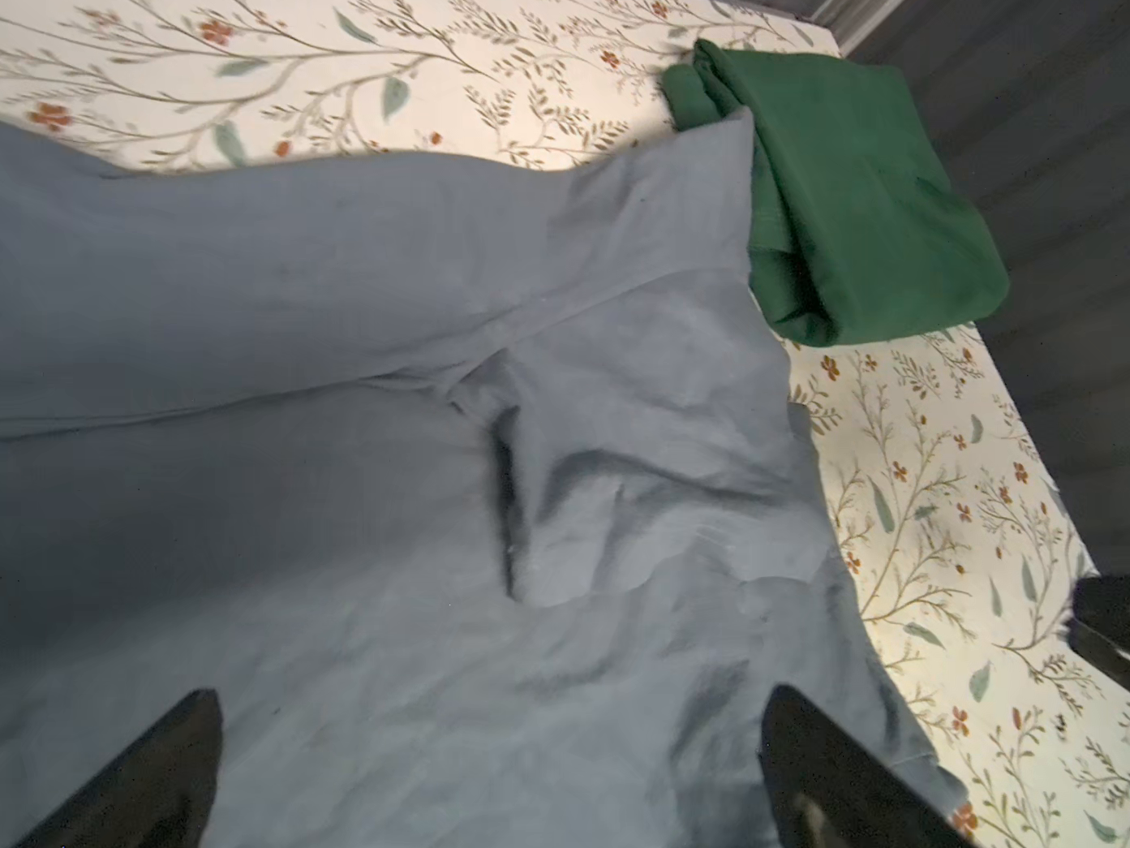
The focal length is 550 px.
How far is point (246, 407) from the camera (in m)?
0.22
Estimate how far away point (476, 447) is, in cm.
25.5
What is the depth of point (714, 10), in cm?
46.8
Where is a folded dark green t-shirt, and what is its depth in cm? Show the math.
Pixel: (872, 200)
Opposite edges: (772, 51), (907, 337)
Span in pixels = sqrt((907 - 772)^2 + (337 - 51)^2) = 316 px
Physical span: about 22.0 cm
Depth = focal length * physical span / span in pixels = 550 * 22.0 / 316 = 38.3 cm
